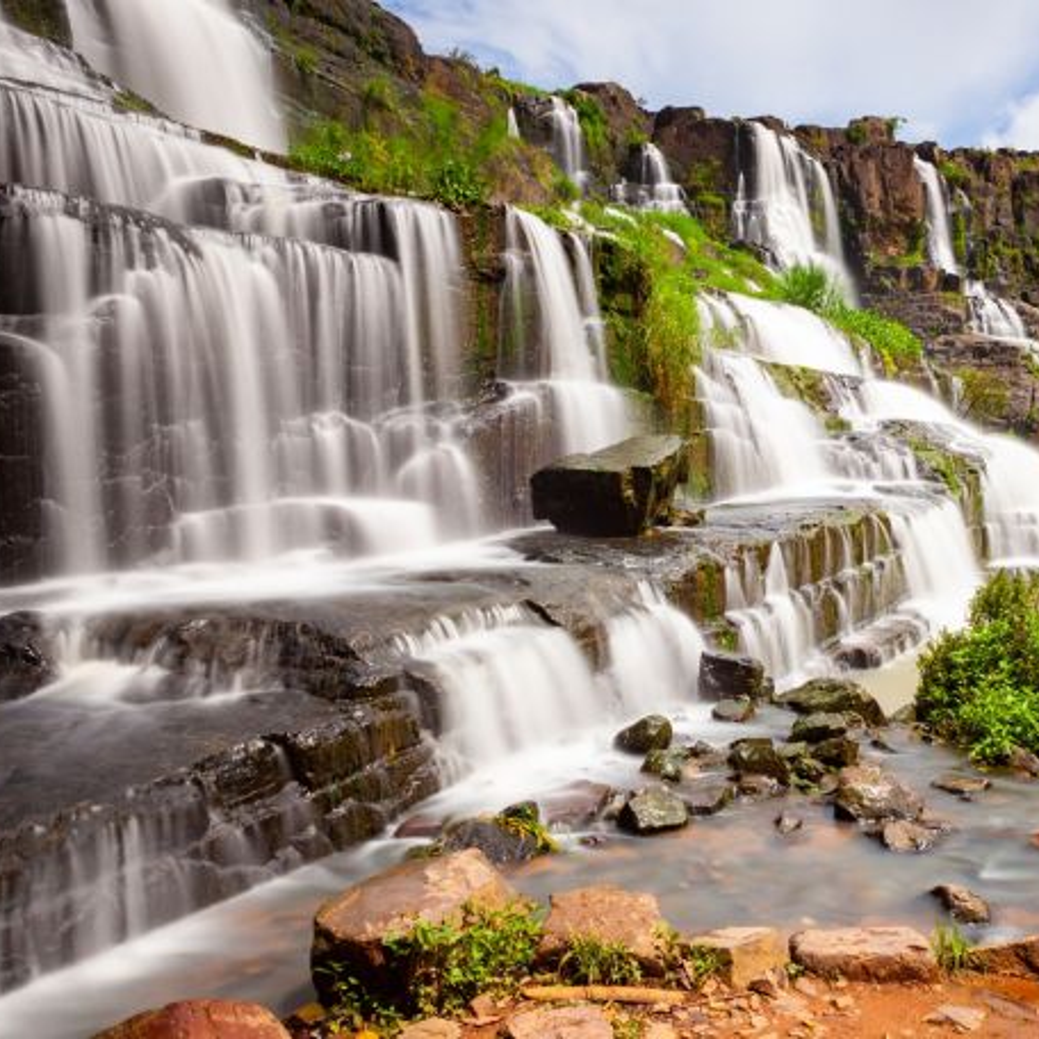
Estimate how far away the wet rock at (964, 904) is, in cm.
410.5
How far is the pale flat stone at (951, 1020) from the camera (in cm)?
317.4
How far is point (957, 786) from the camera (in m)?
5.660
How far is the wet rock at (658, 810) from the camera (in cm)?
515.2
